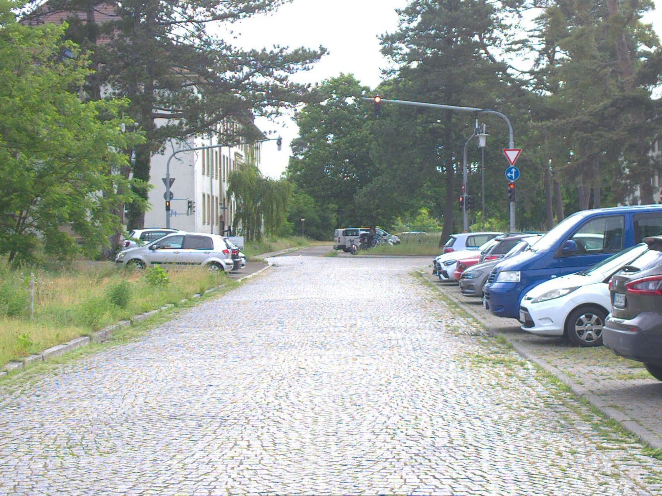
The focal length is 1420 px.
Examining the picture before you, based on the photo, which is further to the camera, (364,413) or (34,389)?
(34,389)

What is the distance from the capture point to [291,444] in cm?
1030

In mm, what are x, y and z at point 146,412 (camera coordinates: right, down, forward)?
(-1584, 1404, 12176)

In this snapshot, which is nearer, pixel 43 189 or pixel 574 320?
pixel 574 320

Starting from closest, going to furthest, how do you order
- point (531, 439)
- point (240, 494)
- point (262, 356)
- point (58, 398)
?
point (240, 494) < point (531, 439) < point (58, 398) < point (262, 356)

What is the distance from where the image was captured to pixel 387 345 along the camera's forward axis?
19.4m

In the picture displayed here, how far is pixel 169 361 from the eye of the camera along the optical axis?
1728 centimetres

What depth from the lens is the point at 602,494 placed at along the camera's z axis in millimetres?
8581

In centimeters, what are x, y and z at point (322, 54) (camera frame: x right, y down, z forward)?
(-42, -899, 6613)

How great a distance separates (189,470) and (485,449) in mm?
2269

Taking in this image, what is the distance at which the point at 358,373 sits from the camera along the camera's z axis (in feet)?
49.9

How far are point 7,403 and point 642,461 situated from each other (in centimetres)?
618

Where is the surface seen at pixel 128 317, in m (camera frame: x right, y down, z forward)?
(-3.42, 1.16, 23.92)

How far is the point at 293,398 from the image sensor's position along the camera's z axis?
13.0 meters

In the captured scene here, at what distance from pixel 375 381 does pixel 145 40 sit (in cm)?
4859

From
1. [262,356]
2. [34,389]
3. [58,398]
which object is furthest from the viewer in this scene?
[262,356]

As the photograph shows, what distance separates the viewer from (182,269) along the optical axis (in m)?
37.6

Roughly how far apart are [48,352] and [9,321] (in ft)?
10.3

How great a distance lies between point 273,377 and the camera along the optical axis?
14785 mm

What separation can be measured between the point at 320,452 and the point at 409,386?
408 centimetres

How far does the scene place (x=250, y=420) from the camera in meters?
11.5

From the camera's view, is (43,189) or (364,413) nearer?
(364,413)

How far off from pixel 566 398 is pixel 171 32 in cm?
4924
